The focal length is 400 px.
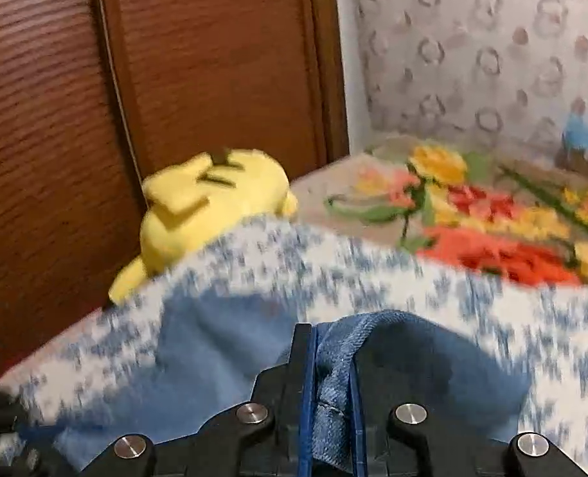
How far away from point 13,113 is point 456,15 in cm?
189.9

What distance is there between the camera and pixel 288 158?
1288mm

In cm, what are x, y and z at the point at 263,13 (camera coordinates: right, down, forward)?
(-9.7, -65.1, 104.0)

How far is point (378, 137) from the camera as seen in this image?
2341mm

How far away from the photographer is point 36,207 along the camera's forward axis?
0.740 m

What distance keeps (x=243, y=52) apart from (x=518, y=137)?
147.8cm

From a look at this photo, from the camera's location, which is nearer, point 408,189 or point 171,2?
point 171,2

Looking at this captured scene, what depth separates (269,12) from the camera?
105.2 centimetres

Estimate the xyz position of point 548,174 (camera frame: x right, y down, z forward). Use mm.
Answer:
(878, -228, 1194)

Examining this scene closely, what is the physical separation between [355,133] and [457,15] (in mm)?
944

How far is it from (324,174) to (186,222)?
0.606 meters

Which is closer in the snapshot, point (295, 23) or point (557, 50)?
point (295, 23)

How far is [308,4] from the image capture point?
1.154 metres

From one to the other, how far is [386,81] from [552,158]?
3.279ft

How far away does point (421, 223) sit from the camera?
100.5cm

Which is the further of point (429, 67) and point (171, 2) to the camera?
point (429, 67)

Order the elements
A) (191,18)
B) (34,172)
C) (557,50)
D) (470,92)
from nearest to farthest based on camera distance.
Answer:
1. (34,172)
2. (191,18)
3. (557,50)
4. (470,92)

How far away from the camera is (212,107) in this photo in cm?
100.5

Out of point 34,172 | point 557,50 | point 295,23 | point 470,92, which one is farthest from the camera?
point 470,92

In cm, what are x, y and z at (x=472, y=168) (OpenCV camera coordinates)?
(59.3, -23.8, 125.0)

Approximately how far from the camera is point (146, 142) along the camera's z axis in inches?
34.96

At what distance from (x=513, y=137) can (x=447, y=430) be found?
2.108 meters

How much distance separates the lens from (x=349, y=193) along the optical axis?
3.699ft
